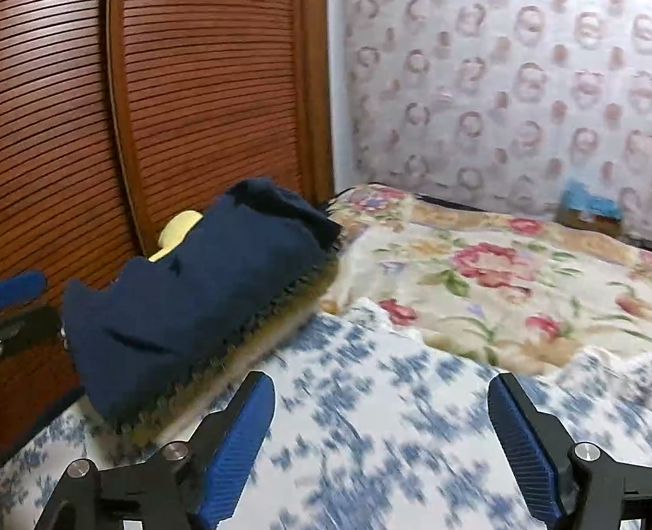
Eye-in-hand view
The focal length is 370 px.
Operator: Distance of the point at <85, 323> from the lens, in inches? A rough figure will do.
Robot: About 10 inches
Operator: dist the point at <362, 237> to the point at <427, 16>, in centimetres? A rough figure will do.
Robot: About 138 centimetres
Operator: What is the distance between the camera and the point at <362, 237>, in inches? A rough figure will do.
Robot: About 45 inches
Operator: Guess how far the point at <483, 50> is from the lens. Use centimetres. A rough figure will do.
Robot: About 153 centimetres
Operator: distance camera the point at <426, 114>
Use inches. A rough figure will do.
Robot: About 74 inches
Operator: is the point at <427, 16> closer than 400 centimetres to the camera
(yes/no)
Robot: Yes
